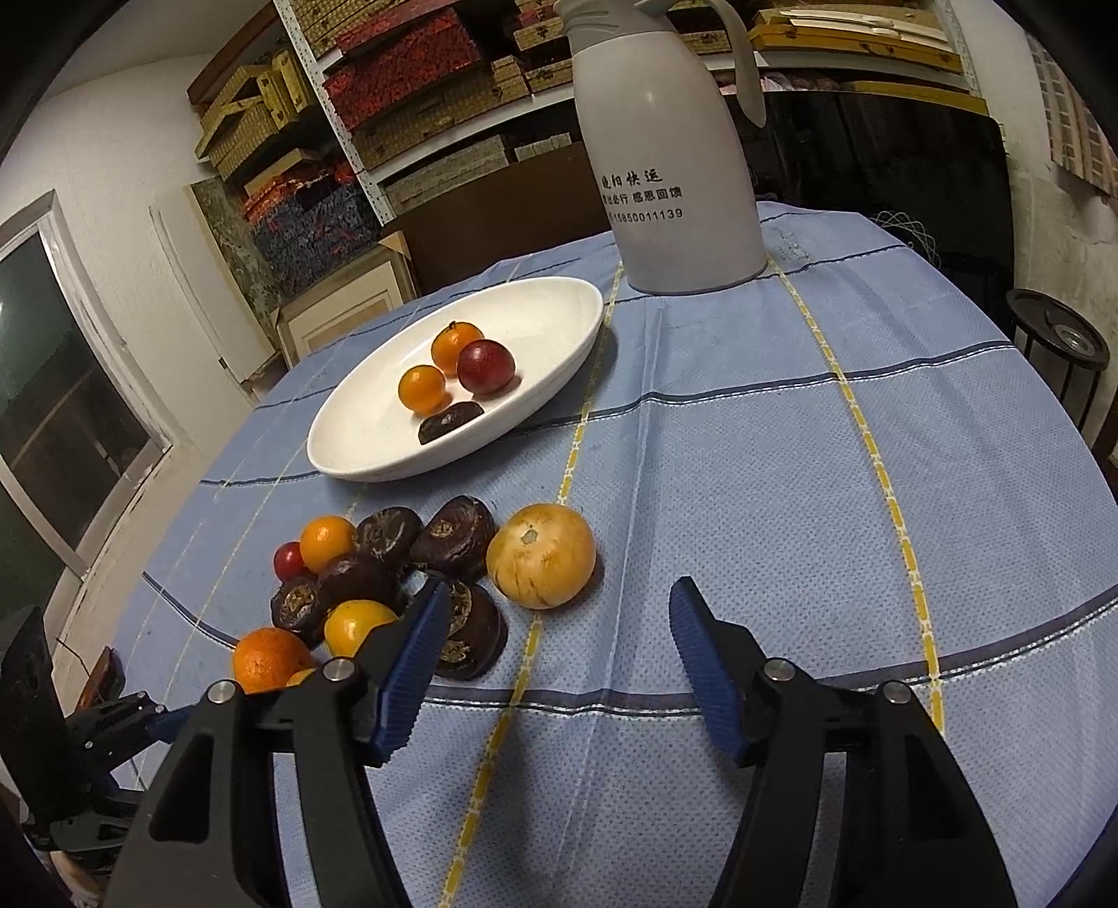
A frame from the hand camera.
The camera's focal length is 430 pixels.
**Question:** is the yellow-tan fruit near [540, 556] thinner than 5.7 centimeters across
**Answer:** yes

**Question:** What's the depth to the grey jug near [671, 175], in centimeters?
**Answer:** About 26.3 centimeters.

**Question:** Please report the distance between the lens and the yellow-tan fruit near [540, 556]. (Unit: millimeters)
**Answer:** About 154 millimeters from the camera.

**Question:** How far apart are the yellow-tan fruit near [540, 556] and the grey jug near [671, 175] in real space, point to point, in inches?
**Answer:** I'd say 11.7 inches.

